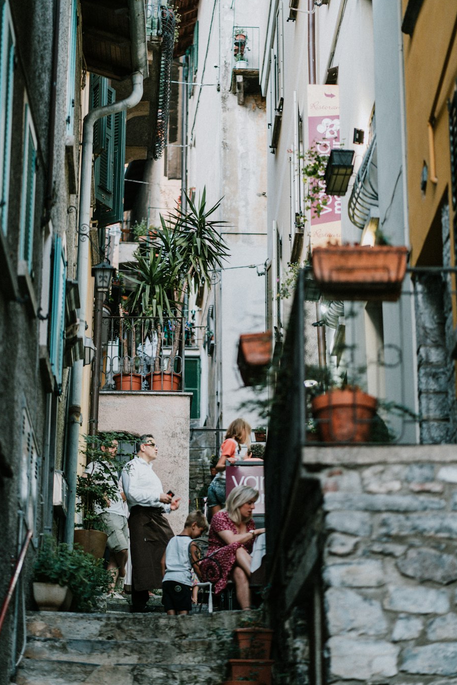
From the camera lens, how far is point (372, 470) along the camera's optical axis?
19.5 ft

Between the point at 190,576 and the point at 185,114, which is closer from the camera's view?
the point at 190,576

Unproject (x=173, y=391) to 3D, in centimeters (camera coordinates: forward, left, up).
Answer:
(1755, 84, -74)

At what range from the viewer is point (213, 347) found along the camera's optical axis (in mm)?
25033

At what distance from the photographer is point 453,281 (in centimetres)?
723

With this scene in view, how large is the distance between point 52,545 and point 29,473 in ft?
4.32

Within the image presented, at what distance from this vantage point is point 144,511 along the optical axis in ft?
37.1

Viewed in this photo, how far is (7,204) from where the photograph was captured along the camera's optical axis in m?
6.68

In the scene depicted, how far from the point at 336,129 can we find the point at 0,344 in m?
8.71

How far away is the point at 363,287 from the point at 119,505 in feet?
26.1

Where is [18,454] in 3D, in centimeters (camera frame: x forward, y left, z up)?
(770, 139, -75)

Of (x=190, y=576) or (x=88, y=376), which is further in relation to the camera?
(x=88, y=376)

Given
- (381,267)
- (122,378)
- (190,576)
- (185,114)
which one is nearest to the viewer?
(381,267)

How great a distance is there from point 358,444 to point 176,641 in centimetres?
325

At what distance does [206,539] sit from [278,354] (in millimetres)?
2982

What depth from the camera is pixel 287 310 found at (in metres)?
16.5

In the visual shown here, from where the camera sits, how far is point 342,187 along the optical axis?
451 inches

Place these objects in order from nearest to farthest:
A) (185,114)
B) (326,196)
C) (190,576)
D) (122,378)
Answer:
(190,576), (326,196), (122,378), (185,114)

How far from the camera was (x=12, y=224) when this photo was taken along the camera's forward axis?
6.98 meters

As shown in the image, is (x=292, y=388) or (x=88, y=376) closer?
(x=292, y=388)

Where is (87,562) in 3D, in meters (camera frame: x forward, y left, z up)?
(9.52, 1.16, -1.80)

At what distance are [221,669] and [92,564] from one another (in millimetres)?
2285

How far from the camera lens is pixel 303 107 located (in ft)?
51.2
